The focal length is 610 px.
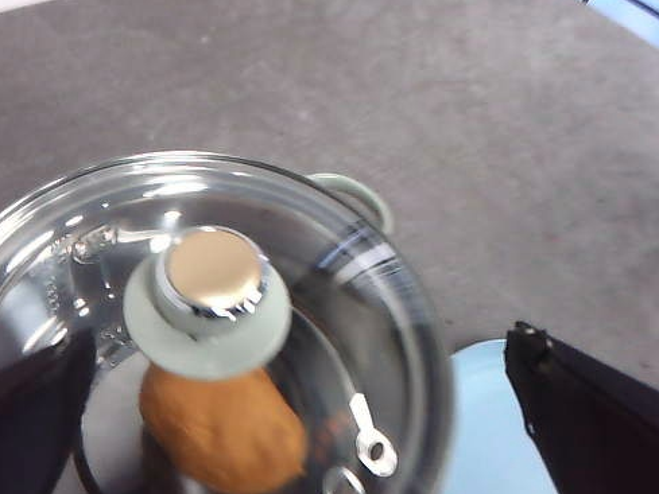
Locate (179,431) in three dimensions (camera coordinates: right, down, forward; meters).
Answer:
(-0.073, 0.091, 0.302)

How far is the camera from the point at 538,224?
588mm

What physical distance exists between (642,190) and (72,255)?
57.0 centimetres

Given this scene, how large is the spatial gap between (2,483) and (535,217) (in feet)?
1.834

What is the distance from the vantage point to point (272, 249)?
14.64 inches

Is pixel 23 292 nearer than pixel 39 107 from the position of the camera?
Yes

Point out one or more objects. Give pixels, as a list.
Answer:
- seated clear glass lid [179,330]

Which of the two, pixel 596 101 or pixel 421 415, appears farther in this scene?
pixel 596 101

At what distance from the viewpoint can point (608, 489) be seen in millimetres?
102

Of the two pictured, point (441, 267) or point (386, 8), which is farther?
point (386, 8)

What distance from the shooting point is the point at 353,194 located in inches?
15.60

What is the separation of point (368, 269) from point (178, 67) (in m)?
0.380

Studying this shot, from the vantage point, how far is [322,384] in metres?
0.362

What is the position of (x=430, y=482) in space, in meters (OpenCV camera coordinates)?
(0.044, 0.103, 0.274)

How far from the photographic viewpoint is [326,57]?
687mm

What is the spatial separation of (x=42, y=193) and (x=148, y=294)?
108mm

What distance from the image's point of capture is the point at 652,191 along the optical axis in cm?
65.5

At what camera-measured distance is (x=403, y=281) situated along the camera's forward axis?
342mm
